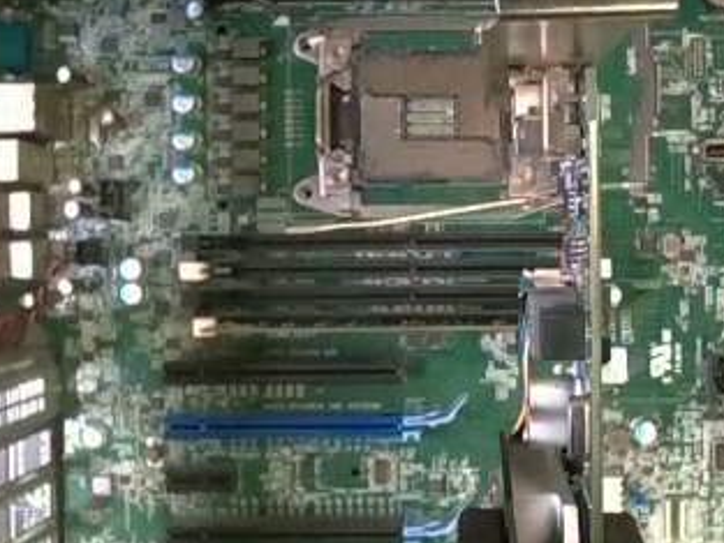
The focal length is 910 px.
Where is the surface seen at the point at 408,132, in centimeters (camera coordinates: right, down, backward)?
(1.8, -5.2, -34.4)

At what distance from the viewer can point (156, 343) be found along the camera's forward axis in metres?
0.360

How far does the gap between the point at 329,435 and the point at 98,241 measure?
0.115 m

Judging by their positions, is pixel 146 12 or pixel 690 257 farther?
pixel 146 12

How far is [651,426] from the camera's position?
331mm

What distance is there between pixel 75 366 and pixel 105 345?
0.014 m

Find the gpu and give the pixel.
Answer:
[556, 368]

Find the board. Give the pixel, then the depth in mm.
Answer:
(713,320), 332 mm

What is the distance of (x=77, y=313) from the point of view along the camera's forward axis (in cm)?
36.3

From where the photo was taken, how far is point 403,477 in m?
0.349

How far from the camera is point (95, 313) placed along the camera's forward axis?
0.363 m

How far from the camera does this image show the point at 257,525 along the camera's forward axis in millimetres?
356

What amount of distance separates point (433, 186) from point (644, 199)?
0.080m

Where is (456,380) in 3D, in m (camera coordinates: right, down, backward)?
(0.036, 0.041, -0.345)

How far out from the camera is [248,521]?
1.171 ft

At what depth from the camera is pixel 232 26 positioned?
0.353 metres

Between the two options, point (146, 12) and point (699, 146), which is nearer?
point (699, 146)

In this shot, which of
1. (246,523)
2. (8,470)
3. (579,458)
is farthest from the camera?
(246,523)
